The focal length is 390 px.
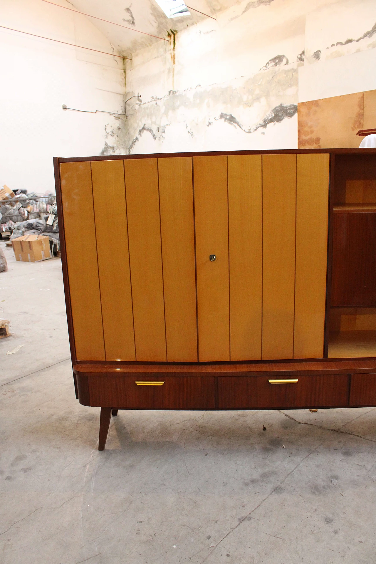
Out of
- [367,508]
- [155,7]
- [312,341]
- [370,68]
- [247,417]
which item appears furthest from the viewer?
[155,7]

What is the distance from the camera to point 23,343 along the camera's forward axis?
10.2 feet

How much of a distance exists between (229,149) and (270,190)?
17.9ft

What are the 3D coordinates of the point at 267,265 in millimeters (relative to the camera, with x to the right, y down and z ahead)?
(319, -65, 1553)

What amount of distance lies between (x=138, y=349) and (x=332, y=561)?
986mm

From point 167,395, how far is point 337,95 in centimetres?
454

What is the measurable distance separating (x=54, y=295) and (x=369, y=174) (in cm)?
356

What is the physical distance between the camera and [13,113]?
7172 millimetres

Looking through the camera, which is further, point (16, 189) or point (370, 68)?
point (16, 189)

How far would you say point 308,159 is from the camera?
1.47 metres

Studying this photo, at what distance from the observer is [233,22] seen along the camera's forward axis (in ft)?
20.3

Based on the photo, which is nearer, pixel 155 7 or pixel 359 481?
pixel 359 481

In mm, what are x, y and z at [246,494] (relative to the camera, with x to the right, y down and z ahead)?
(223, 805, 1463)

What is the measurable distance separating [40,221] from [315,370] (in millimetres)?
6884

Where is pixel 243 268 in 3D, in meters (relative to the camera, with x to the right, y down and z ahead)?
(0.22, -0.05, 1.56)

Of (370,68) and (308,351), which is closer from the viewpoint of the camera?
(308,351)

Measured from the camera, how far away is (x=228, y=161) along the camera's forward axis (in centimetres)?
147

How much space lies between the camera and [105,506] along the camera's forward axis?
1438 mm

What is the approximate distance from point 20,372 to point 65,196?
159 centimetres

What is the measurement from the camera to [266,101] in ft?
19.6

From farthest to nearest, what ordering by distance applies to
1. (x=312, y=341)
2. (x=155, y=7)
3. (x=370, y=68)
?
(x=155, y=7) → (x=370, y=68) → (x=312, y=341)

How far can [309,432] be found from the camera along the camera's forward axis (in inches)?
72.9

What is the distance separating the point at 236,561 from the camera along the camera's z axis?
119cm
